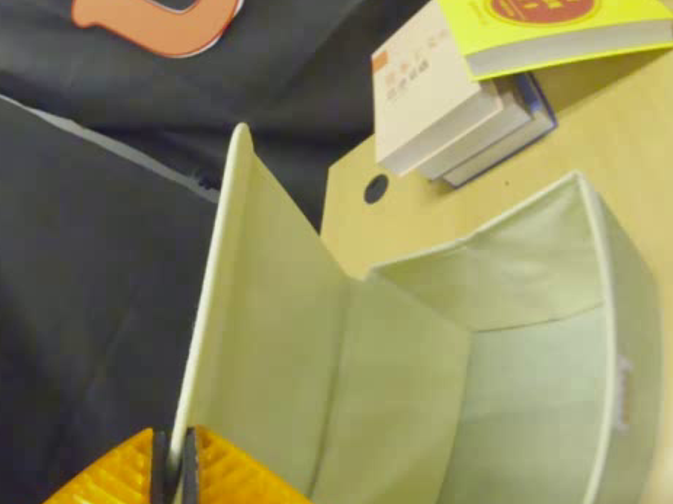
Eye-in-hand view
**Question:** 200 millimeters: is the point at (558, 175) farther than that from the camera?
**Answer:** Yes.

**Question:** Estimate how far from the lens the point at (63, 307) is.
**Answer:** 779 millimeters.

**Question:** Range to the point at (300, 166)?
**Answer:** 1000 millimeters.

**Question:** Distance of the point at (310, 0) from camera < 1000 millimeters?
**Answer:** Yes.

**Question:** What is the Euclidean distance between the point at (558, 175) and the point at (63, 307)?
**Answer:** 858 millimeters.

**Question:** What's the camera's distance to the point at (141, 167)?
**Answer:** 957 millimeters.

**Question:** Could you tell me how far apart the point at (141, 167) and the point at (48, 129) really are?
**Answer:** 234 millimeters.

